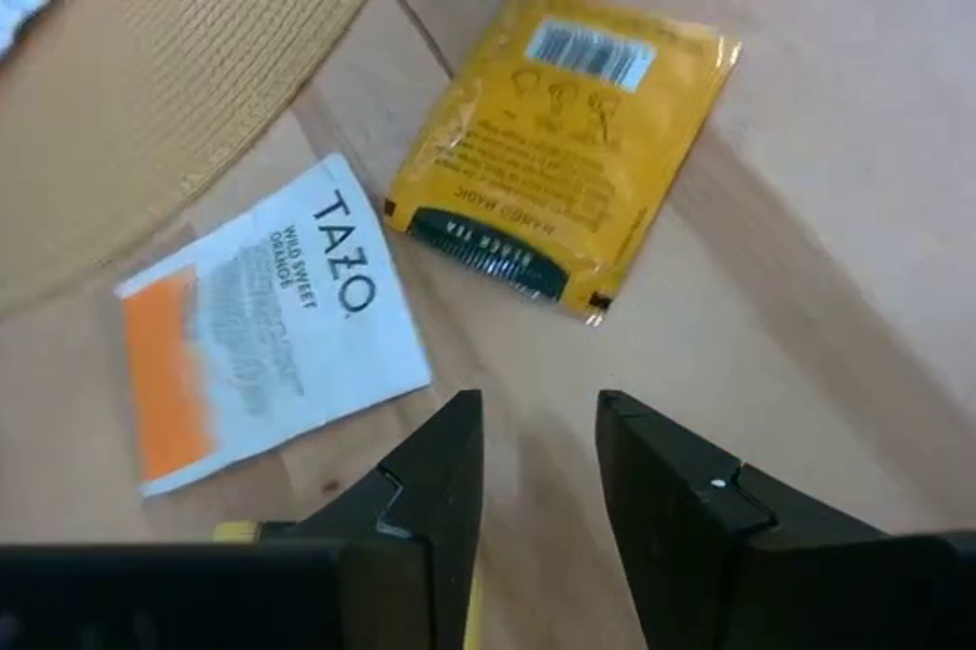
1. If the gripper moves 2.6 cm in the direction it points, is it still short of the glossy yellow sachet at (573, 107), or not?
Yes
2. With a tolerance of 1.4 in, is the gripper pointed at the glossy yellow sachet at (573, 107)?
No
